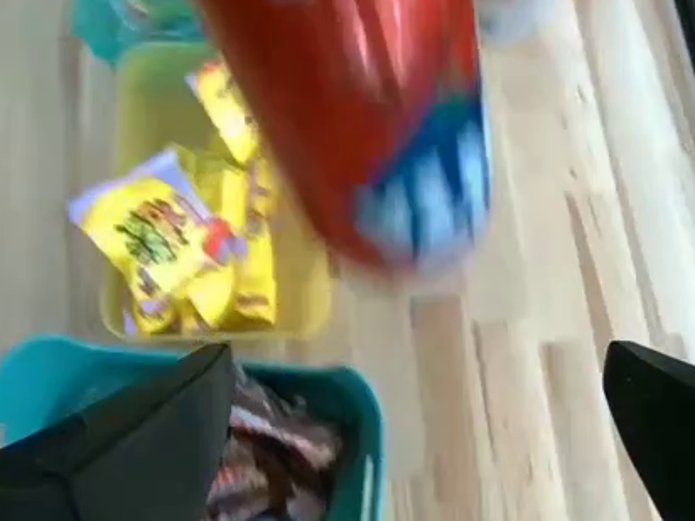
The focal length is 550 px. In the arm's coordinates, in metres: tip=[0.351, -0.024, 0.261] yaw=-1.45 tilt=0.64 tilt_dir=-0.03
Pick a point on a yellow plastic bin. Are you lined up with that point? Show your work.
Yellow plastic bin: at (129, 128)
Spot straight below the gripper: (355, 404)
Gap right in the image ≈ -0.144 m
Gap up in the image ≈ 0.167 m
Image right, in the arm's axes = (cos(yaw), sin(yaw)) = (cos(-1.45), sin(-1.45)) = (0.121, -0.993)
Image up, in the arm's axes = (-sin(yaw), cos(yaw)) = (0.993, 0.121)
Move = gap right × image right + gap up × image up = -0.144 × (0.121, -0.993) + 0.167 × (0.993, 0.121) = (0.148, 0.163) m
Target = tip + move = (0.351, -0.024) + (0.148, 0.163) = (0.499, 0.139) m
Length of the move = √(0.148² + 0.163²) = 0.220 m
Lined up (within 0.02 m)? 0.220 ≥ 0.02, so no
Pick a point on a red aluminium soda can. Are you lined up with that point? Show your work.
Red aluminium soda can: at (366, 105)
Spot straight below the gripper: (355, 404)
Gap right in the image ≈ -0.014 m (measured parallel to the ground, though from here the point appears right of the landing spot)
Gap up in the image ≈ 0.051 m
Image right, in the arm's axes = (cos(yaw), sin(yaw)) = (cos(-1.45), sin(-1.45)) = (0.121, -0.993)
Image up, in the arm's axes = (-sin(yaw), cos(yaw)) = (0.993, 0.121)
Move = gap right × image right + gap up × image up = -0.014 × (0.121, -0.993) + 0.051 × (0.993, 0.121) = (0.049, 0.020) m
Target = tip + move = (0.351, -0.024) + (0.049, 0.020) = (0.400, -0.004) m
Length of the move = √(0.049² + 0.020²) = 0.053 m
Lined up (within 0.02 m)? 0.053 ≥ 0.02, so no
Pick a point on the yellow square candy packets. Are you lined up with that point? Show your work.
Yellow square candy packets: at (172, 236)
Spot straight below the gripper: (355, 404)
Gap right in the image ≈ -0.108 m
Gap up in the image ≈ 0.093 m
Image right, in the arm's axes = (cos(yaw), sin(yaw)) = (cos(-1.45), sin(-1.45)) = (0.121, -0.993)
Image up, in the arm's axes = (-sin(yaw), cos(yaw)) = (0.993, 0.121)
Move = gap right × image right + gap up × image up = -0.108 × (0.121, -0.993) + 0.093 × (0.993, 0.121) = (0.079, 0.118) m
Target = tip + move = (0.351, -0.024) + (0.079, 0.118) = (0.430, 0.094) m
Length of the move = √(0.079² + 0.118²) = 0.142 m
Lined up (within 0.02 m)? 0.142 ≥ 0.02, so no
